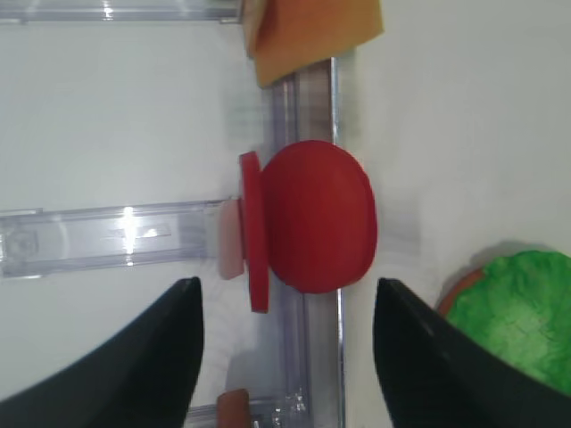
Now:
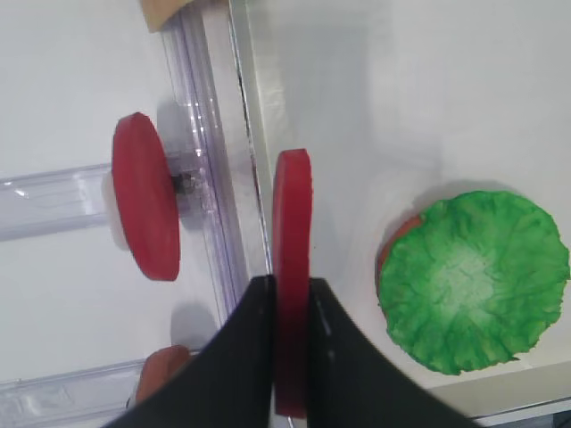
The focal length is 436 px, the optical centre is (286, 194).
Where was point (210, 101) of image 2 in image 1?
hidden
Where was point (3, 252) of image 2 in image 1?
[84, 281]
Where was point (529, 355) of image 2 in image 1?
out of view
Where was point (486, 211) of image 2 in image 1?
[542, 270]
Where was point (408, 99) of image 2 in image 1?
[469, 164]
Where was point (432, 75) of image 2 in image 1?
[490, 144]
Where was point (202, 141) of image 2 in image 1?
hidden
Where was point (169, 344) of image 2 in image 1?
[229, 388]
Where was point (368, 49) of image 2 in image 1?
[436, 118]
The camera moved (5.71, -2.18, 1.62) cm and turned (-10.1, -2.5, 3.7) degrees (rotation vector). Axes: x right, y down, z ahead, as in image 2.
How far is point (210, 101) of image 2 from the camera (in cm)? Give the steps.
In image 1: hidden, so can't triangulate
Estimated depth: about 24.5 cm
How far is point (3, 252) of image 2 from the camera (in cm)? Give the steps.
In image 1: (84, 281)
Lens distortion: small
Without the rotation = (84, 281) rotated by (10.1, 2.5, -3.7) degrees = (114, 214)
Parallax in x = 114 - 3 = 111 px
Pixels from centre = 114 - 286 = -172 px
Depth = (focal length * move right - pixels from centre * move ahead) / parallax = (436 * 5.71 - (-172) * 1.62) / 111 = (2489.56 - (-278.64)) / 111 = 2768.2 / 111 = 24.9 cm
